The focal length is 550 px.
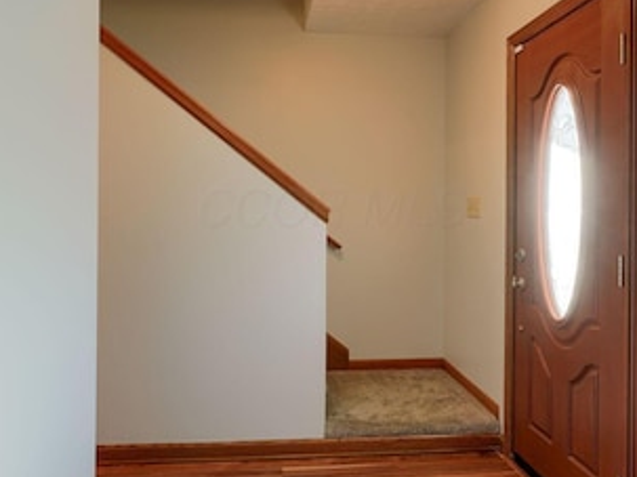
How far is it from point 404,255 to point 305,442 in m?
1.53

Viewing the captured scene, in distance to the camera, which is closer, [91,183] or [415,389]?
[91,183]

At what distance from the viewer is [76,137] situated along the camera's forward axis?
1.61 m

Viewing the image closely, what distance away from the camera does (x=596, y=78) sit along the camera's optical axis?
1947 mm

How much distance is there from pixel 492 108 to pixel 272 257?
1.42m

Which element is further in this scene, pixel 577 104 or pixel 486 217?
pixel 486 217

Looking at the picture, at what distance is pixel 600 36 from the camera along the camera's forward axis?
1.90m

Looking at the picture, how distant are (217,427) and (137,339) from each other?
57 centimetres

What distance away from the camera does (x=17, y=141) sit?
1241 millimetres

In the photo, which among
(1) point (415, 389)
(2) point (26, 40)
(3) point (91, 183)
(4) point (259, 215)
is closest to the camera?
(2) point (26, 40)

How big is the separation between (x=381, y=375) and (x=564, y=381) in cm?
158

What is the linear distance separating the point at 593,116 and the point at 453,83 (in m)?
1.70

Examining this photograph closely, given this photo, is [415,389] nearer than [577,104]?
No

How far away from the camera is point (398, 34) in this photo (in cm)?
367

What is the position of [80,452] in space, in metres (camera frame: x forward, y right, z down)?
(1.77, -0.73, 0.66)

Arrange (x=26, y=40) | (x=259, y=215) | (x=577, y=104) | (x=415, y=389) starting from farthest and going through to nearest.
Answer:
(x=415, y=389), (x=259, y=215), (x=577, y=104), (x=26, y=40)

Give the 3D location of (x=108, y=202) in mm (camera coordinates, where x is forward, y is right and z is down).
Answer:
(2618, -986, -177)

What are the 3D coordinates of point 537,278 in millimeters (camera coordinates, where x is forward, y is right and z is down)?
(2412, 962, 168)

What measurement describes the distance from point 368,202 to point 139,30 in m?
1.90

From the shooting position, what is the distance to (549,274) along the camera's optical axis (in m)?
2.33

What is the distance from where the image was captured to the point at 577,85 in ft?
6.80

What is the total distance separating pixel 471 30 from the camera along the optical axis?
3186 millimetres

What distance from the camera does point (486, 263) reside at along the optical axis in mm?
3031
